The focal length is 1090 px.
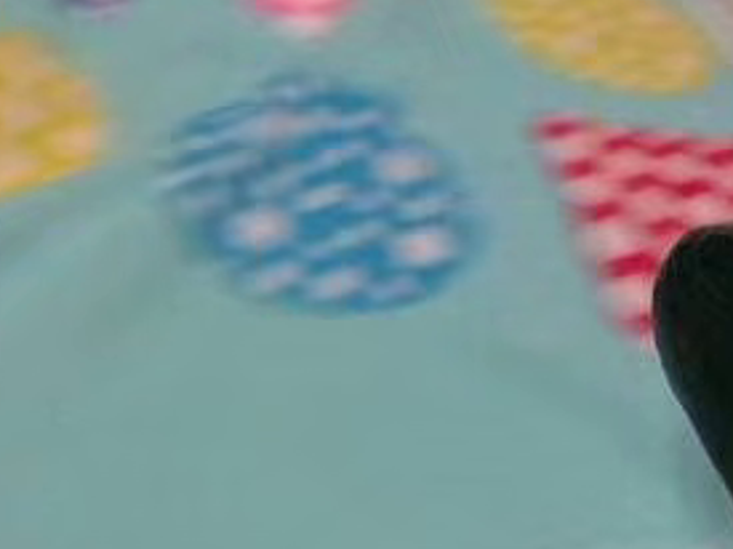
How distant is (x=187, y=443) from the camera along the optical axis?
32.0cm

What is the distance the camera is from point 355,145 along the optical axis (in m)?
0.458

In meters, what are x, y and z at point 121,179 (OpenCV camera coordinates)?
(-0.092, -0.035, 0.397)

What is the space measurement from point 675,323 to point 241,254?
0.294 metres

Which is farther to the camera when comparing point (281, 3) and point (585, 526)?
point (281, 3)

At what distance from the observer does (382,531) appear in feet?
1.036

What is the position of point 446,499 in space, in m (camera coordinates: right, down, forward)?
(0.023, 0.066, 0.331)

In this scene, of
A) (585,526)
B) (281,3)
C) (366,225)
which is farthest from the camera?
(281,3)

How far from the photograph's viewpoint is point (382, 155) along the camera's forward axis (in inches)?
18.00

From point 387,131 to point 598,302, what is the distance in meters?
0.116

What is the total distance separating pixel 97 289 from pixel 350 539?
0.117 m

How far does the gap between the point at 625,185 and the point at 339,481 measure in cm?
23.2

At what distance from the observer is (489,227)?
0.443 meters

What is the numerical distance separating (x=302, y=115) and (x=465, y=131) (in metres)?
0.077

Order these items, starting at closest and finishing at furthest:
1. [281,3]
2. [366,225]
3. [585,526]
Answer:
[585,526] → [366,225] → [281,3]

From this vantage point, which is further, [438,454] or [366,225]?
[366,225]

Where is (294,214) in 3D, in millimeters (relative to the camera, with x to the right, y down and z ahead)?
(-28, -23, 413)

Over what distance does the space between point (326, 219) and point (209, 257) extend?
0.181 feet

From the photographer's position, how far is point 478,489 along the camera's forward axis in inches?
13.29

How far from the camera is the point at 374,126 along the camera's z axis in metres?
0.473

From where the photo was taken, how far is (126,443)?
31.4cm

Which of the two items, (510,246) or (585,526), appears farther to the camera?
(510,246)

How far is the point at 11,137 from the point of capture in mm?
394
